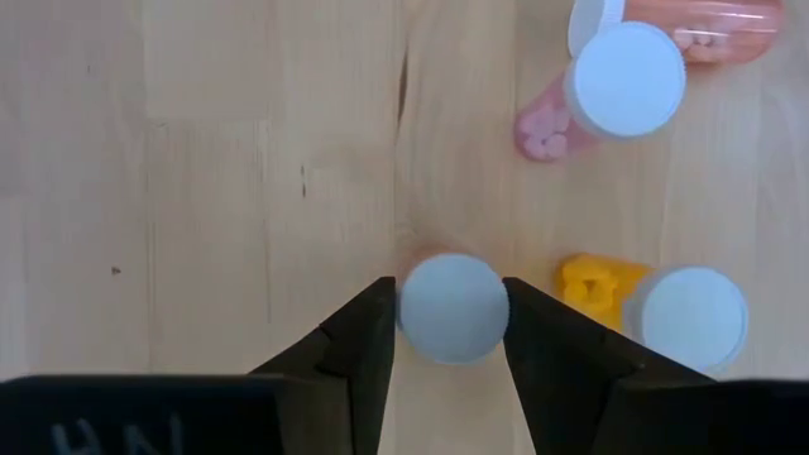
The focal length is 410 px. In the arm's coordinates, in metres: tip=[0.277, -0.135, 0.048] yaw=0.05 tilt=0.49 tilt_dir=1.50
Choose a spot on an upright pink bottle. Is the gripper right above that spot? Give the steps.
Upright pink bottle: at (451, 307)
Going straight down, the gripper lands at: (445, 303)
Offset right in the image ≈ 0.000 m
Offset up in the image ≈ 0.000 m
Image right, in the arm's axes = (cos(yaw), sin(yaw)) = (cos(0.05), sin(0.05)) = (0.999, 0.050)
Image up, in the arm's axes = (-sin(yaw), cos(yaw)) = (-0.050, 0.999)
Move = offset right × image right + offset up × image up = 0.000 × (0.999, 0.050) + 0.000 × (-0.050, 0.999) = (0.000, 0.000) m
Target = tip + move = (0.277, -0.135) + (0.000, 0.000) = (0.277, -0.135) m
Distance to move = √(0.000² + 0.000²) = 0.000 m
Lined up (within 0.02 m)? 0.000 < 0.02, so yes
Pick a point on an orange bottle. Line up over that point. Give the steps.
Orange bottle: at (690, 320)
Going straight down, the gripper lands at: (445, 303)
Offset right in the image ≈ 0.059 m
Offset up in the image ≈ -0.004 m
Image right, in the arm's axes = (cos(yaw), sin(yaw)) = (cos(0.05), sin(0.05)) = (0.999, 0.050)
Image up, in the arm's axes = (-sin(yaw), cos(yaw)) = (-0.050, 0.999)
Move = offset right × image right + offset up × image up = 0.059 × (0.999, 0.050) + (-0.004) × (-0.050, 0.999) = (0.059, -0.001) m
Target = tip + move = (0.277, -0.135) + (0.059, -0.001) = (0.336, -0.136) m
Distance to move = √(0.059² + (-0.001)²) = 0.059 m
Lined up before the move (within 0.02 m)? 0.059 ≥ 0.02, so no
